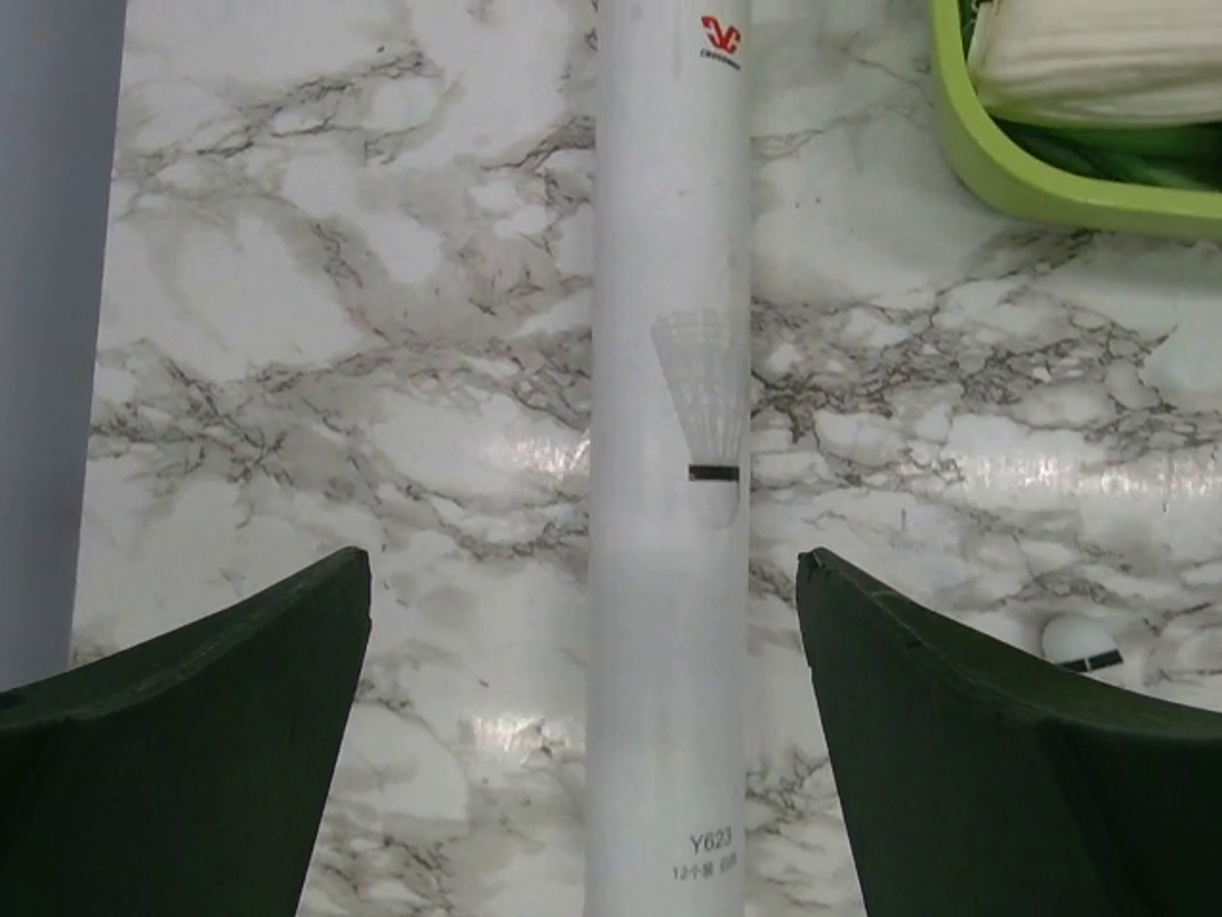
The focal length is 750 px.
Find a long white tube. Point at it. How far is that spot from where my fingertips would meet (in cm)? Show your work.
Where the fingertips would meet: pixel (584, 562), depth ≈ 14.9 cm
Long white tube: pixel (673, 209), depth ≈ 28.4 cm
Forward = object depth - fingertip depth = 28.4 - 14.9 = 13.5 cm
Right of the fingertips ≈ 2.8 cm
Down from the fingertips ≈ -11.7 cm
Total distance = √(forward² + right² + down²) = √(13.5² + 2.8² + (-11.7)²) = 18.1 cm
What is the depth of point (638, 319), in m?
0.28
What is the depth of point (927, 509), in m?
0.33
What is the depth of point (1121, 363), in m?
0.32
